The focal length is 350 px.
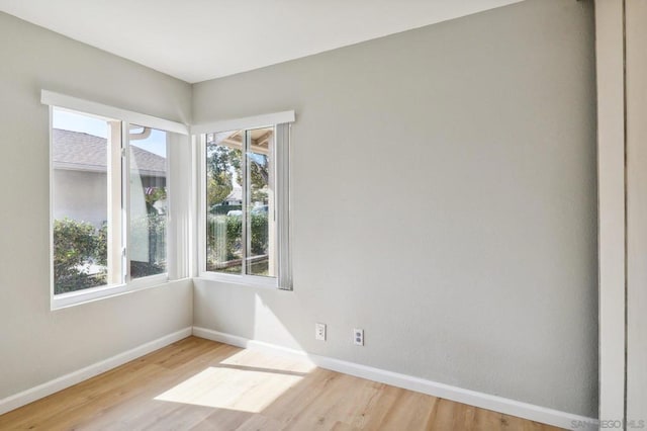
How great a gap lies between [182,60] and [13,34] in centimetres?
111

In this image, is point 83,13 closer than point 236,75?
Yes

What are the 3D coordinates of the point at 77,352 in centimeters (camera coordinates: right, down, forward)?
(-187, 104, 266)

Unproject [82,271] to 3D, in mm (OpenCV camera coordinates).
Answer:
(-1933, 450, 2803)

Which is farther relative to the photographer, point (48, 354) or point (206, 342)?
point (206, 342)

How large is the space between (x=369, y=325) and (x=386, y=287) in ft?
1.10

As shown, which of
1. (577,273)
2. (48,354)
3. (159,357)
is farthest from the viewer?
(159,357)

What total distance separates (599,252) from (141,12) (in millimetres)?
3108

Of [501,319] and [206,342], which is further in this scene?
[206,342]

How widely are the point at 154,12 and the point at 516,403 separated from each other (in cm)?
343

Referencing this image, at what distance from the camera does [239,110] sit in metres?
3.32

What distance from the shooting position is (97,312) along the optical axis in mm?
2791

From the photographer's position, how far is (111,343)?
9.48 feet

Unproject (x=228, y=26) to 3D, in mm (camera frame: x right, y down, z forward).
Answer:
(-667, -1329, 2465)

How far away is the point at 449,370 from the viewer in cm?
244

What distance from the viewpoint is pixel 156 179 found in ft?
11.0

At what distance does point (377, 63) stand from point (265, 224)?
1.69m

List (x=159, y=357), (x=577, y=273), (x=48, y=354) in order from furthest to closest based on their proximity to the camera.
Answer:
(x=159, y=357) → (x=48, y=354) → (x=577, y=273)

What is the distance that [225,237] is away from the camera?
3.55m

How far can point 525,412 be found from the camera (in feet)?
7.23

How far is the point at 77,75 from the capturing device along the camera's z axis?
8.78 feet

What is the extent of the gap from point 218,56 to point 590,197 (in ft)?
9.49

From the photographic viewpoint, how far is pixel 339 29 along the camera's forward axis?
2518 millimetres
